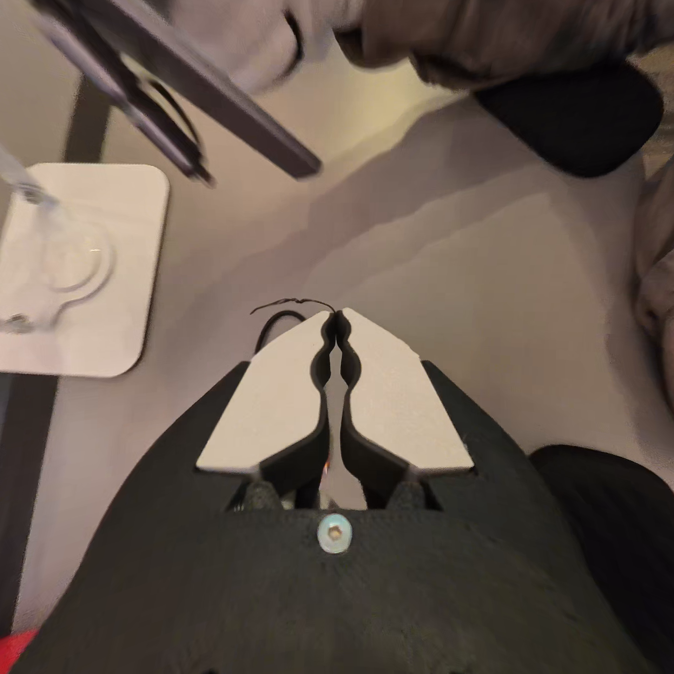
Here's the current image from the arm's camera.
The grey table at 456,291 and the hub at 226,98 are two hundred thirty-two millimetres apart.
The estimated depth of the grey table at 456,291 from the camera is two hundred seventy-four millimetres.
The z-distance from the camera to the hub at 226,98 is one hundred sixteen millimetres.
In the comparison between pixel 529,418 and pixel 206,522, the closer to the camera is pixel 206,522.
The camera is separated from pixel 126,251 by two hundred eighty-nine millimetres.
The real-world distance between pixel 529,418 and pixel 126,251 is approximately four hundred twenty millimetres.
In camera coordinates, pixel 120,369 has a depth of two hundred seventy millimetres.
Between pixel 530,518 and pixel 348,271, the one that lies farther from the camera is pixel 348,271.
